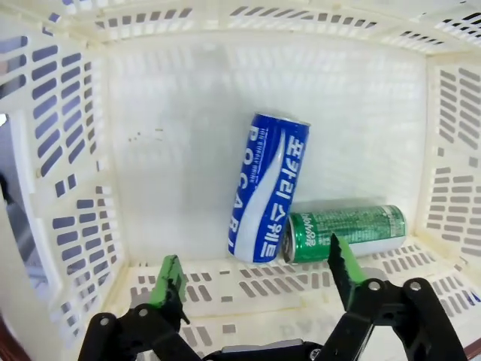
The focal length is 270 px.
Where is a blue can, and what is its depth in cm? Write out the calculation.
Position in the image: (278, 139)
Endpoints: (239, 184), (293, 196)
Apparent size = √((293 - 239)² + (196 - 184)²) = 55 px
True size ≈ 4.7 cm
Distance from the camera = focal length · true size / apparent size = 270 · 4.7 / 55 = 23.1 cm
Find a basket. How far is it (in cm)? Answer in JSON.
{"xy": [131, 98], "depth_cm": 23.9}
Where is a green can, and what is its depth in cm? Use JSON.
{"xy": [373, 229], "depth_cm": 25.2}
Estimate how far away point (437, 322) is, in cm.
6.9
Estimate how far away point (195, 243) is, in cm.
28.8
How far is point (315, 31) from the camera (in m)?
0.231
